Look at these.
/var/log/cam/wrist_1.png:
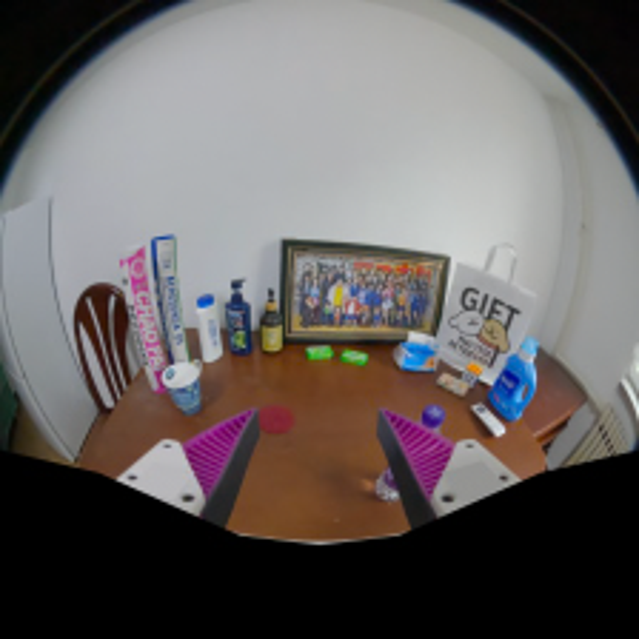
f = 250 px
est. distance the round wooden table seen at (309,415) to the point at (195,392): 0.275 meters
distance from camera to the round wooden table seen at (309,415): 0.572 meters
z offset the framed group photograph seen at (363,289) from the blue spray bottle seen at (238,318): 0.137 meters
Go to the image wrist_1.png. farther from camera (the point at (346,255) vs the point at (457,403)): The point at (346,255)
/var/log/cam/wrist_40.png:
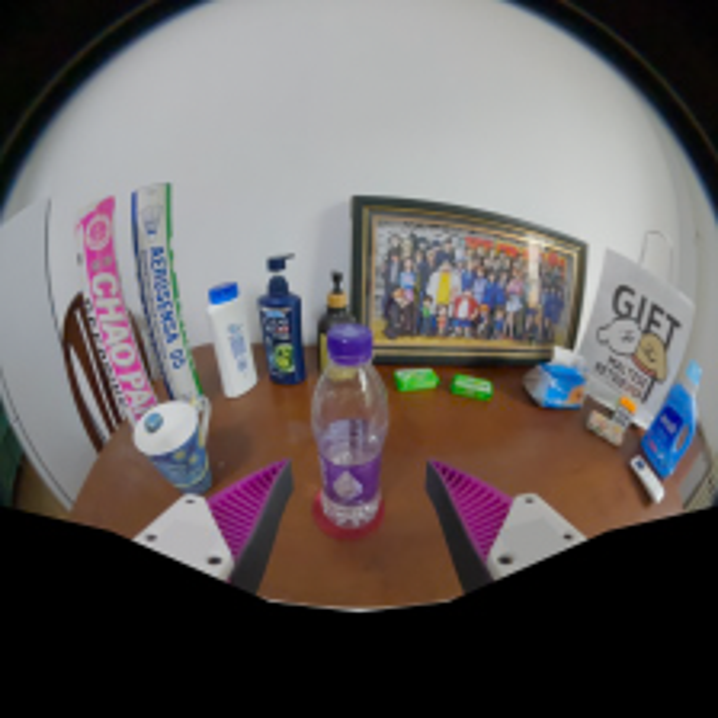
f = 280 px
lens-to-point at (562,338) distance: 0.608 meters
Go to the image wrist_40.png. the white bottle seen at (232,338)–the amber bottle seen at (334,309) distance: 0.187 meters
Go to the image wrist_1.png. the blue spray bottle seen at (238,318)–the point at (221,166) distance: 0.505 meters
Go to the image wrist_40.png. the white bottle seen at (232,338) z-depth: 0.445 meters
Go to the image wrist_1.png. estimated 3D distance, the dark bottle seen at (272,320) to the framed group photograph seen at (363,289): 0.326 meters
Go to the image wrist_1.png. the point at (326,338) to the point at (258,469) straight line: 0.521 meters
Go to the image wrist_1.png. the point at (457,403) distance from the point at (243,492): 0.605 meters
